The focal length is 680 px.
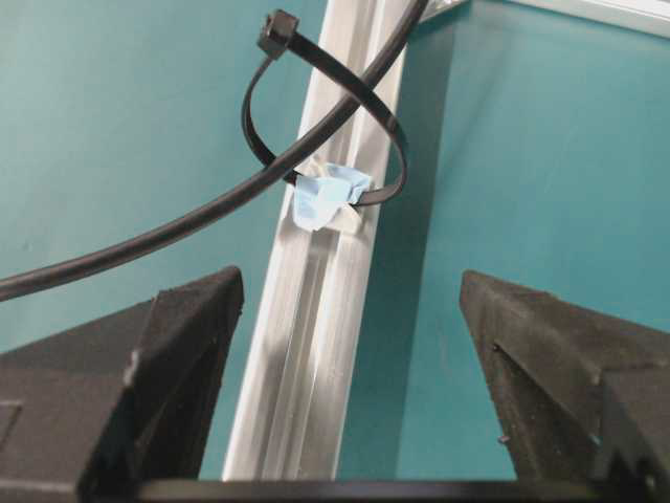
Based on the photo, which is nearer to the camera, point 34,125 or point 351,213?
point 351,213

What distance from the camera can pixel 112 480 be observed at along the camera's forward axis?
0.085 meters

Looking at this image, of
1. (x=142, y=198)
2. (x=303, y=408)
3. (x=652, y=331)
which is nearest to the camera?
(x=652, y=331)

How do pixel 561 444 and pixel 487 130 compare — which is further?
pixel 487 130

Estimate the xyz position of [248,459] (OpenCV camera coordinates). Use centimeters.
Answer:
(-2.3, 5.5, 18.8)

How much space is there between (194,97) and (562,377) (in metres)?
0.184

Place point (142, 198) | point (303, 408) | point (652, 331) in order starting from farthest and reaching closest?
point (142, 198), point (303, 408), point (652, 331)

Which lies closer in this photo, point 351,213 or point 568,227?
point 351,213

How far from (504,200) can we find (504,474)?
9.5cm

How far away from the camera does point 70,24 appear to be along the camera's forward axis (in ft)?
0.833

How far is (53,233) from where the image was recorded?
0.221 m

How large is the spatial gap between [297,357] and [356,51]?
0.382 ft

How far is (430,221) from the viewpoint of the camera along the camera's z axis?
0.779ft

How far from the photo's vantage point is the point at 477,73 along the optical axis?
0.870 feet

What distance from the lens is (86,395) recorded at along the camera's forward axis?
83 millimetres

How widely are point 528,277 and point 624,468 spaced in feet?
0.491

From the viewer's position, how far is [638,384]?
0.087 meters

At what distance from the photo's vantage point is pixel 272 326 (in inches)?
7.87

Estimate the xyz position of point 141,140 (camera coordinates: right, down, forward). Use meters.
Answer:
(-0.066, -0.042, 0.238)

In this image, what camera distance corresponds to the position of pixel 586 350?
9.9 cm

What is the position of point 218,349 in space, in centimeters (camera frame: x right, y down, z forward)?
(-2.2, 1.8, 13.6)

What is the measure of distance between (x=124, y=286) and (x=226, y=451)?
62mm

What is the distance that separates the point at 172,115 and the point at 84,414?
0.180 metres
